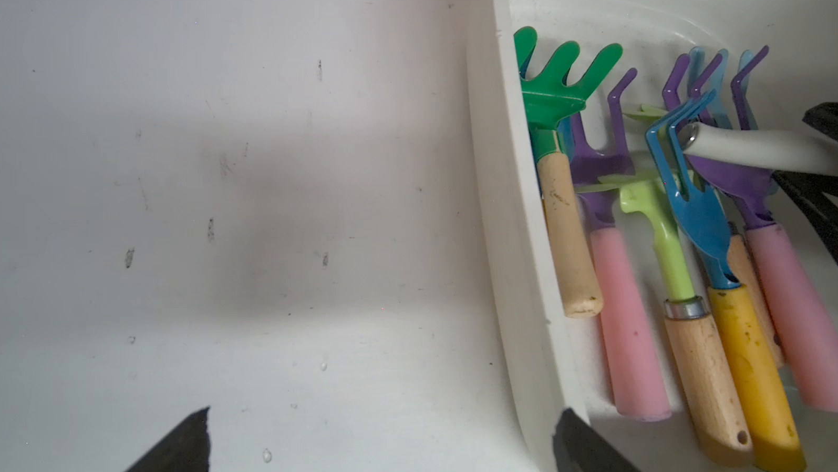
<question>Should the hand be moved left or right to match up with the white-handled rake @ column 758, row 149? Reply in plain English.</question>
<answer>To bring the tool in line with the white-handled rake @ column 758, row 149, nudge it right.</answer>
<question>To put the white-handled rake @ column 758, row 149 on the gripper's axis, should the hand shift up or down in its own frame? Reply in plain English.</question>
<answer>For pointing at the white-handled rake @ column 758, row 149, the required vertical shift in the gripper's own frame is up.</answer>
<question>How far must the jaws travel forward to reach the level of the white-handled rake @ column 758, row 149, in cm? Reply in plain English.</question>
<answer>The forward offset of the white-handled rake @ column 758, row 149 from the gripper's fingertips along the tool axis is 14.3 centimetres.</answer>
